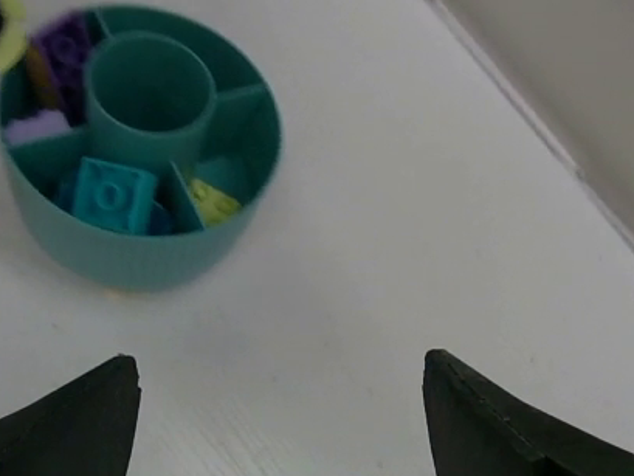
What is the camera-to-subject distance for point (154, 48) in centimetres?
32.5

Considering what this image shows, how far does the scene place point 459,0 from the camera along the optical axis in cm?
61.9

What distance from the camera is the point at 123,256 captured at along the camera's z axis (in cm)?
30.9

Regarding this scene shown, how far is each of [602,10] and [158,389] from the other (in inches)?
18.07

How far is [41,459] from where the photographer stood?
0.090 m

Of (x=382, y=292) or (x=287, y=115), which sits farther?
(x=287, y=115)

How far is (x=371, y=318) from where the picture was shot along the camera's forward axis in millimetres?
426

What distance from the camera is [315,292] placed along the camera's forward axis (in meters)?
0.421

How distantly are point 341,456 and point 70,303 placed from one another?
0.626 feet

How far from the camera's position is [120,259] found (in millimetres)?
313

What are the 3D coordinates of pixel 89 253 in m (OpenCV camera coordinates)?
(-0.117, 0.008, 0.312)

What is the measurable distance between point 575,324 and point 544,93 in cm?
23.0

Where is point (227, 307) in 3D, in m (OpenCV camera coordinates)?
(-0.058, 0.045, 0.394)

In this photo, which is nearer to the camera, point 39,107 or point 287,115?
point 39,107

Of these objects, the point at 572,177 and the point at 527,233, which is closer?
the point at 527,233

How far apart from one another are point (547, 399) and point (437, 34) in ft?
1.124

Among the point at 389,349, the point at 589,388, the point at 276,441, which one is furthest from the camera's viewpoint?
the point at 589,388

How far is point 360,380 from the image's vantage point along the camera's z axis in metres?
0.403

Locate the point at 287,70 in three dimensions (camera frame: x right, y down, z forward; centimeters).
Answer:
(-2.4, -13.3, 50.1)

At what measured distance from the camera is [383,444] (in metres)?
0.389

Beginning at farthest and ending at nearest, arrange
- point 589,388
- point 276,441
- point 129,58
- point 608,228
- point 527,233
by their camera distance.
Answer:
point 608,228 > point 527,233 > point 589,388 > point 276,441 > point 129,58

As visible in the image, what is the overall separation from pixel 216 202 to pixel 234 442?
144 mm

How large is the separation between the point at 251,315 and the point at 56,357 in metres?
0.121
